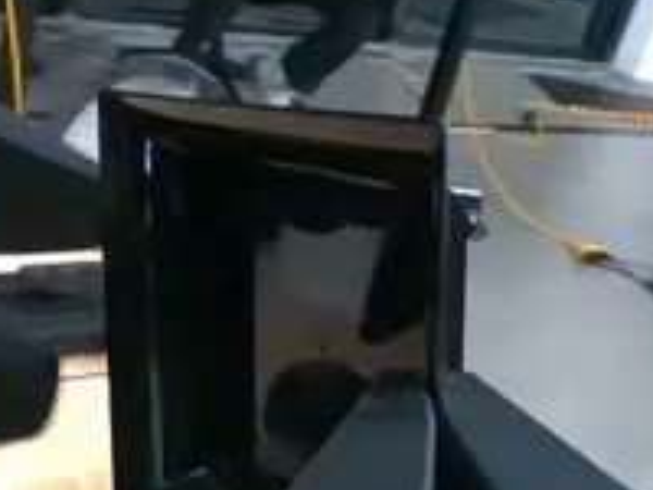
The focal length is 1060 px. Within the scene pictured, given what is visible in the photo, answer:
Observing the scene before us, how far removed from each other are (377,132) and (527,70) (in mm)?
5078

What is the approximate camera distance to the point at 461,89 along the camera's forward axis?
177.12 inches

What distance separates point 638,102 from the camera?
16.461 feet

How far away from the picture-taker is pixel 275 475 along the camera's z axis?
0.436 feet

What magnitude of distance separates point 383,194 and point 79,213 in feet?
0.222

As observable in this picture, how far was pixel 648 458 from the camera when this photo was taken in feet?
7.882

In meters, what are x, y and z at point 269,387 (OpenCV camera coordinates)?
(-0.007, 0.018, 0.136)

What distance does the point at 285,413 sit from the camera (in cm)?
13.4

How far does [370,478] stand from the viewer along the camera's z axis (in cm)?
7.9

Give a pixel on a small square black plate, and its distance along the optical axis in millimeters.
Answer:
[259,308], 136 millimeters

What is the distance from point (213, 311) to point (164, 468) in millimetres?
22

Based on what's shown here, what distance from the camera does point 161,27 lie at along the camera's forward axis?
368.2 centimetres

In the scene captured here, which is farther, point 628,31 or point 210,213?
point 628,31

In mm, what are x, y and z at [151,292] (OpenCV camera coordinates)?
(-23, 6, 141)

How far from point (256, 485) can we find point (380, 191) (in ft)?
0.137

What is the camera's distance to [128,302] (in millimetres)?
140
